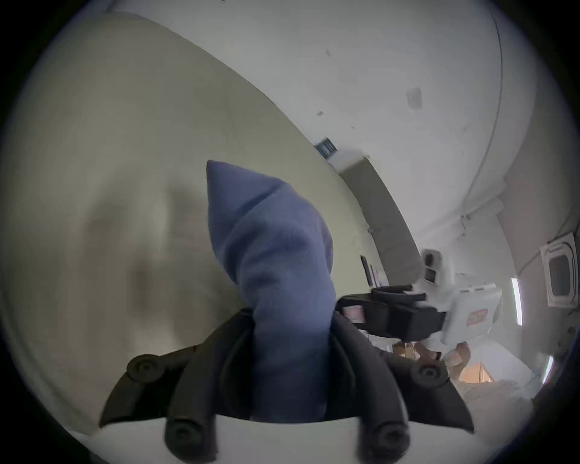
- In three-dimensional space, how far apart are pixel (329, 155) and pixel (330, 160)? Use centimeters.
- 6.3cm.
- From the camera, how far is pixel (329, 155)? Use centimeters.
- 134.7cm.
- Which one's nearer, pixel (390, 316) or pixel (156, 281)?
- Pixel (156, 281).
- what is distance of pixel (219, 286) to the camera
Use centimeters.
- 15.1cm.
